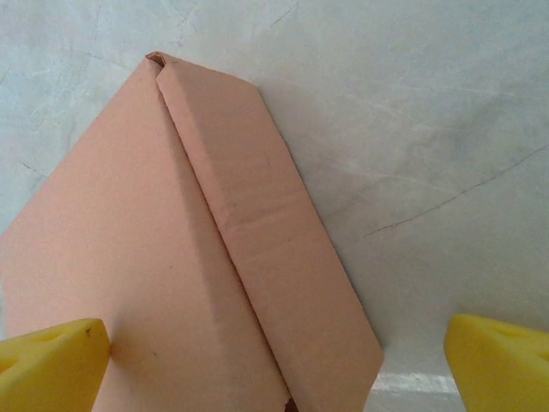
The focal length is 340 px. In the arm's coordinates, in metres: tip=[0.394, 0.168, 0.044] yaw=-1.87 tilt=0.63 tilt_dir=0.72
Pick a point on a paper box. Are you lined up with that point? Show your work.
Paper box: at (174, 229)
Where the gripper would land if lowered vertically: (275, 334)
Error right in the picture ~ -0.018 m
Error up in the picture ~ 0.031 m
Picture right, in the arm's axes = (cos(yaw), sin(yaw)) = (cos(-1.87), sin(-1.87)) = (-0.295, -0.956)
Picture up, in the arm's axes = (-sin(yaw), cos(yaw)) = (0.956, -0.295)
Move = error right * picture right + error up * picture up = -0.018 * (-0.295, -0.956) + 0.031 * (0.956, -0.295) = (0.035, 0.008) m
New position = tip + move = (0.394, 0.168) + (0.035, 0.008) = (0.429, 0.176) m
Distance to move = sqrt(0.035**2 + 0.008**2) = 0.036 m
Lined up (within 0.02 m)? 0.036 >= 0.02, so no
